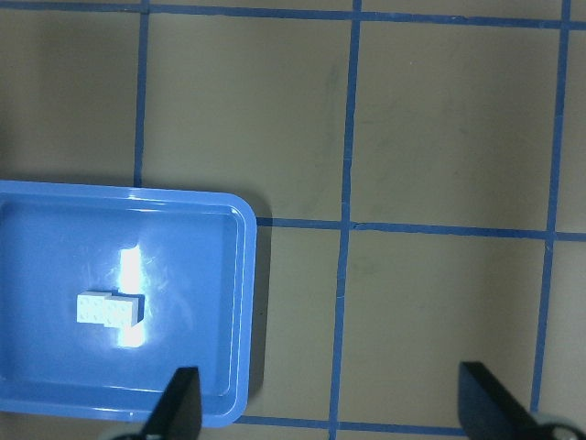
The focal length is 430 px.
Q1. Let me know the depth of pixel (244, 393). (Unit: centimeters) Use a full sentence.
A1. Pixel (244, 393) is at a depth of 48.0 centimeters.

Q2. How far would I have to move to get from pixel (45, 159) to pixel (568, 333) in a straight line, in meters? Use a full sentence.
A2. The real-world distance between pixel (45, 159) and pixel (568, 333) is approximately 0.649 meters.

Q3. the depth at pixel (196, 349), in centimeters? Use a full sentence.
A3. Pixel (196, 349) appears at a camera distance of 50.8 centimeters.

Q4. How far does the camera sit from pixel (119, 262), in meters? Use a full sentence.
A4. In this image, the depth of pixel (119, 262) is roughly 0.504 meters.

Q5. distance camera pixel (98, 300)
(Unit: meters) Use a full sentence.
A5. From where the picture was taken, pixel (98, 300) is about 0.486 meters away.

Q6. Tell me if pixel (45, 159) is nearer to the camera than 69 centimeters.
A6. Yes.

